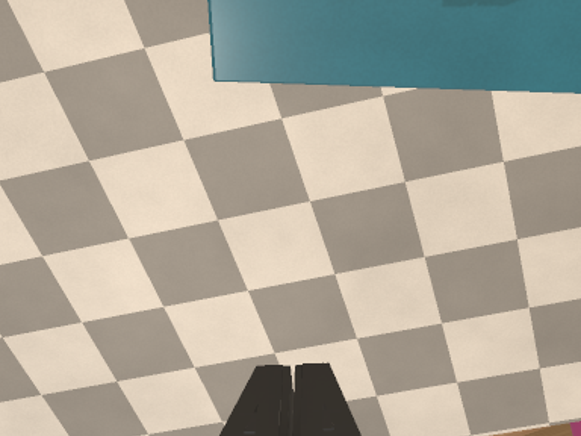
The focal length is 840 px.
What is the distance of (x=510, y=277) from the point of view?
1.018ft

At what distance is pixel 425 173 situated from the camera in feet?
0.937

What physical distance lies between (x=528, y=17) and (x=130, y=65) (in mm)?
140

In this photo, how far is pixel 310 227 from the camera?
303 mm

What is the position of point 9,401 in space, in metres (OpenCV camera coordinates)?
(-0.119, 0.078, 0.368)

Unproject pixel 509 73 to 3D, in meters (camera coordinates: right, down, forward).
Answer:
(0.048, -0.032, 0.181)

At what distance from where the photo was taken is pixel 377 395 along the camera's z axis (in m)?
0.353

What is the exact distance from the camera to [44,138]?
0.288 meters

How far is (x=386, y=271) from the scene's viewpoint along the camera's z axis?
0.313 metres

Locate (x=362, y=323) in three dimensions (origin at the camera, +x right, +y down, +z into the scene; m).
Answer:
(0.028, 0.041, 0.329)

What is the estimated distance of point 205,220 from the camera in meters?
0.304

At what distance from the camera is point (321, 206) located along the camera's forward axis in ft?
0.974

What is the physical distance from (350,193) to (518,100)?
0.216 feet

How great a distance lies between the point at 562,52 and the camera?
0.580 feet
